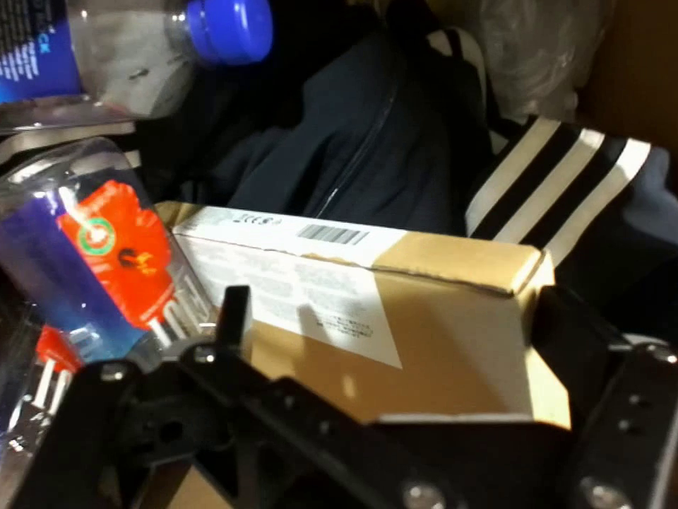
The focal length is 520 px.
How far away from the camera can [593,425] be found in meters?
0.090

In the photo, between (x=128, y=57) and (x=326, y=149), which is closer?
(x=128, y=57)

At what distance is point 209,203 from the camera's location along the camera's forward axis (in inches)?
10.32

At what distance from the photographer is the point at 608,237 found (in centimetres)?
23.8

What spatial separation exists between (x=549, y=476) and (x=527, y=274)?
0.256 ft

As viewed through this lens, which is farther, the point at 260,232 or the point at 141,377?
the point at 260,232

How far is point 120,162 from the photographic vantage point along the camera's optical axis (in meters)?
0.227

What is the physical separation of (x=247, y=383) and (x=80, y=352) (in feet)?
0.540

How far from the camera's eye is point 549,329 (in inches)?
6.15

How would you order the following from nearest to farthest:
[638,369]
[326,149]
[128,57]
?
[638,369] < [128,57] < [326,149]

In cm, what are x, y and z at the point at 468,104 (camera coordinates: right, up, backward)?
(6.1, 7.2, -25.2)

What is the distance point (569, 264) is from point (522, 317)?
0.101 meters

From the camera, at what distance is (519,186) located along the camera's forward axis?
0.241 m

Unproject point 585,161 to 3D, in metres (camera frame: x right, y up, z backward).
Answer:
(0.107, 0.041, -0.236)

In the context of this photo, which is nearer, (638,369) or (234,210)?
(638,369)

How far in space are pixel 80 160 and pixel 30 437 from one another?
122 millimetres

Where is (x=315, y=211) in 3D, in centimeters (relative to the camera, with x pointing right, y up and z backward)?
(-1.2, 2.0, -24.4)

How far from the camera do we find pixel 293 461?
3.26 inches

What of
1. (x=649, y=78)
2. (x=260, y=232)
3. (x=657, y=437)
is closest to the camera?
(x=657, y=437)

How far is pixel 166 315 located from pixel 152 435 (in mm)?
134

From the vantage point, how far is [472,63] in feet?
0.897

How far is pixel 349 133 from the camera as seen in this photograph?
23.7 cm

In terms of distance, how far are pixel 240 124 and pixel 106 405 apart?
18.9 centimetres
